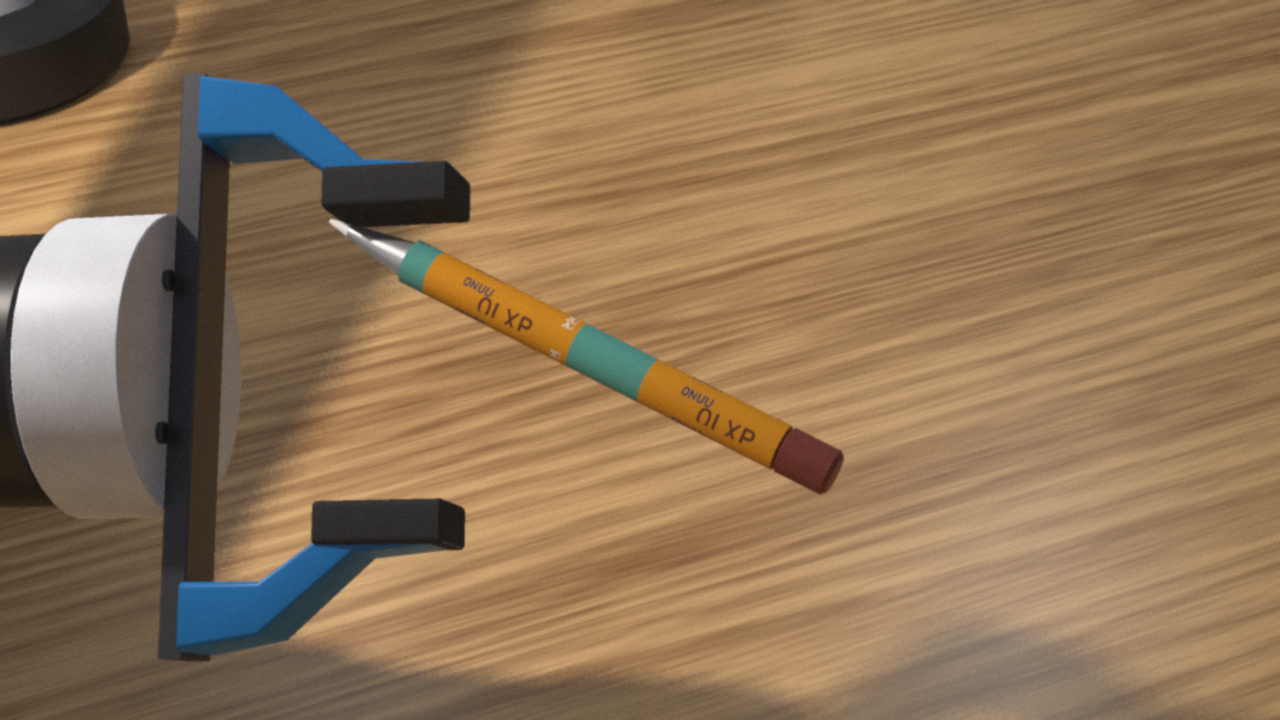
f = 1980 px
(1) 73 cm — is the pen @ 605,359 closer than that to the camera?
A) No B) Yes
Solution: B) Yes
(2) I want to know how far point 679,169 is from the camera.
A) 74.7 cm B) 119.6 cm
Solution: A) 74.7 cm
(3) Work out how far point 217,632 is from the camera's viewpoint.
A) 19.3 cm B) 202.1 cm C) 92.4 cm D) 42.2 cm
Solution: D) 42.2 cm
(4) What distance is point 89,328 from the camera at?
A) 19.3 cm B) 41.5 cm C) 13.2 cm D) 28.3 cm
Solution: B) 41.5 cm
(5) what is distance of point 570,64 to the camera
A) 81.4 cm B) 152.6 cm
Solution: A) 81.4 cm
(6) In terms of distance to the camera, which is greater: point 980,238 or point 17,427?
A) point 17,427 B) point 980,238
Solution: B) point 980,238
